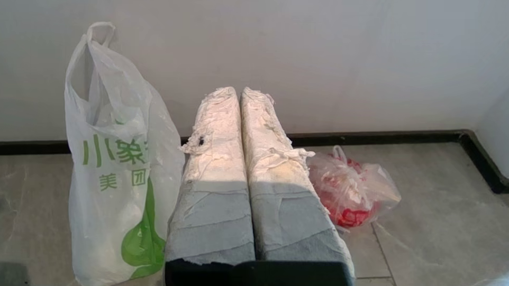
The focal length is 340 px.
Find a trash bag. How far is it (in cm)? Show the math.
Location: (116, 160)
Edges: (121, 55), (130, 279)
Apparent span = sqrt((130 - 121)^2 + (279 - 55)^2) = 224 px
Real span ≈ 42.6 cm
Depth = focal length * real span / apparent span = 340 * 42.6 / 224 = 64.7 cm
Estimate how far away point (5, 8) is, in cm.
63.6
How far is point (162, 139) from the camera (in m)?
0.627
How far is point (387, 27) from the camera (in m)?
0.706
